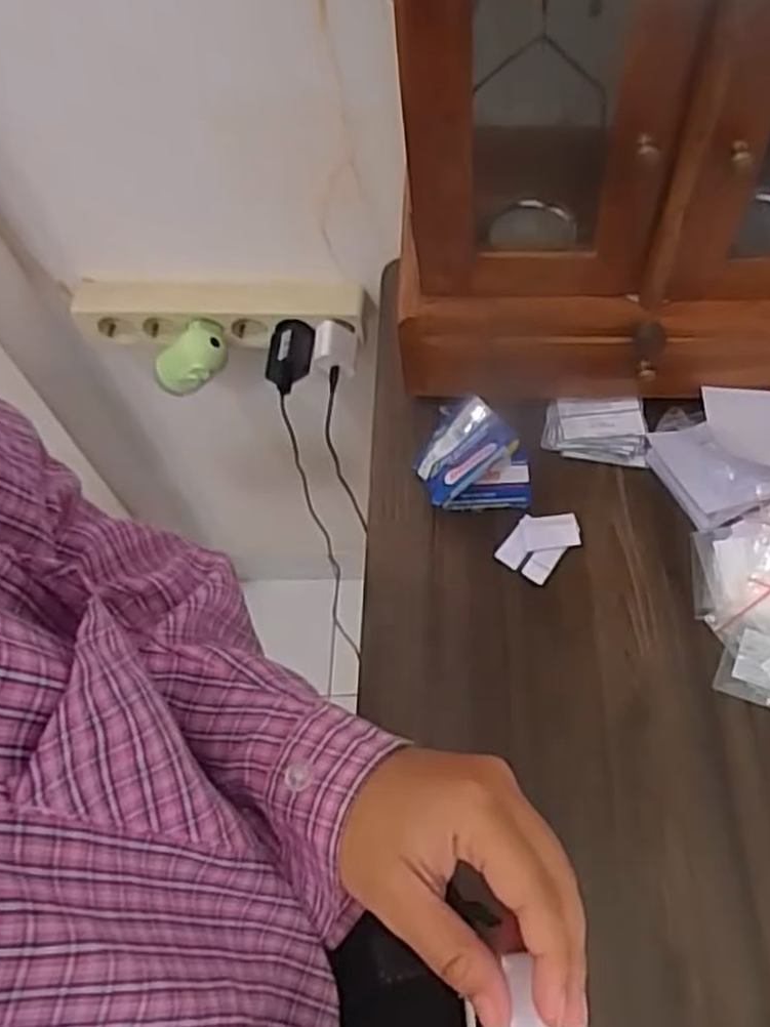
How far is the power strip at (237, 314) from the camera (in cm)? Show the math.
Edges: (71, 314), (364, 314)
Real span ≈ 30.8 cm
Span in the image = 364 - 71 = 293 px
Focal length ≈ 800 px
Depth = focal length * real span / span in the image = 800 * 30.8 / 293 = 84.1 cm
